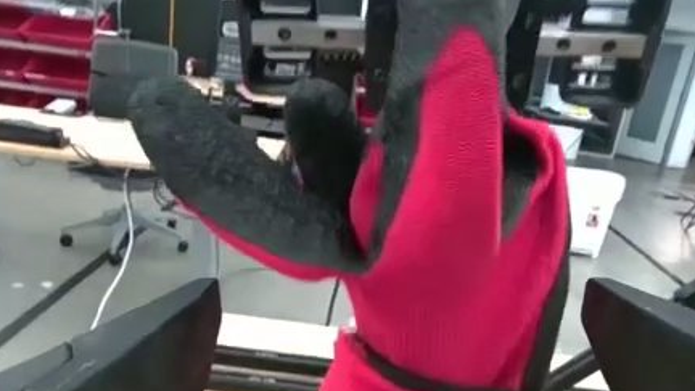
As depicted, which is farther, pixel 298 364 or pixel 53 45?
pixel 53 45

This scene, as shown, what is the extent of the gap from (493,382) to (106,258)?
305.9cm

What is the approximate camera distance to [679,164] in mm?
5176

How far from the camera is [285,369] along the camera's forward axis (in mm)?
680

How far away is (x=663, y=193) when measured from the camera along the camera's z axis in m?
5.00

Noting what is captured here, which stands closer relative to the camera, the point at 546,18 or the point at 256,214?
the point at 256,214

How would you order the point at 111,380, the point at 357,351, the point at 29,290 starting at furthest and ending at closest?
the point at 29,290, the point at 357,351, the point at 111,380

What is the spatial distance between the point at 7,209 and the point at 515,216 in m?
3.81

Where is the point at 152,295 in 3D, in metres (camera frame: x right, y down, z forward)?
(-0.954, 0.489, 2.544)

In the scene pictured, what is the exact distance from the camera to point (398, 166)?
0.13 metres

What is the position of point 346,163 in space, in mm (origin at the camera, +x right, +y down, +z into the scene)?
(0, -9, 150)

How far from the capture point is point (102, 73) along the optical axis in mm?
3043

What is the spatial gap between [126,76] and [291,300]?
1.63m

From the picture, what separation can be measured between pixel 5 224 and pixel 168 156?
11.750ft

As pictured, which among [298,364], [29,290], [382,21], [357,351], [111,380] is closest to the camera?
[111,380]

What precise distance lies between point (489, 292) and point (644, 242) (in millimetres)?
4468

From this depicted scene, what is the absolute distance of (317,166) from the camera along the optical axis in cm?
14.7

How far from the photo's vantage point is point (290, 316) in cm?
251.7

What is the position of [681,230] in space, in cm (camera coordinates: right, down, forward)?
(282.9, 30.0, 430.2)

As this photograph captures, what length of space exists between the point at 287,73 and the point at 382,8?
0.198 ft

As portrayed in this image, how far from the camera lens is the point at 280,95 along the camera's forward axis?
0.817ft

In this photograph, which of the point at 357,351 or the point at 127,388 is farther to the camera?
the point at 357,351

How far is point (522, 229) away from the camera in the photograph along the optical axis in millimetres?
145
